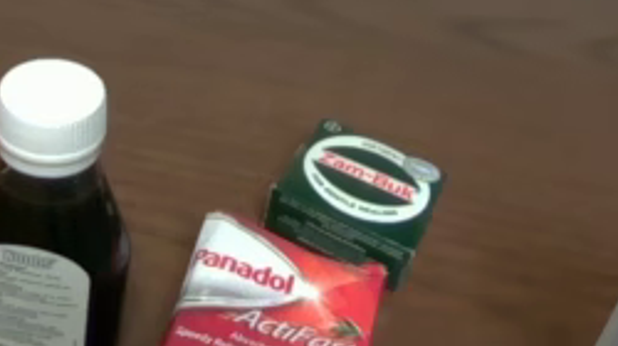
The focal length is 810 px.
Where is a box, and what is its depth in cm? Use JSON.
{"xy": [352, 198], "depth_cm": 33.1}
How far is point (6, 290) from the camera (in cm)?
24.3
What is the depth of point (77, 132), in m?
0.22
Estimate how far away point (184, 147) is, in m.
0.39
